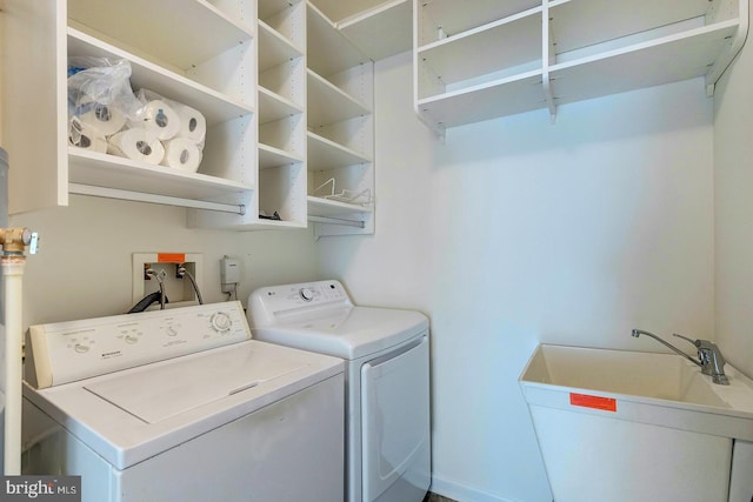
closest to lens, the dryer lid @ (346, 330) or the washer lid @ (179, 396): washer lid
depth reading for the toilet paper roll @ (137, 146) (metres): 1.105
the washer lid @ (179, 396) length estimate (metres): 0.706
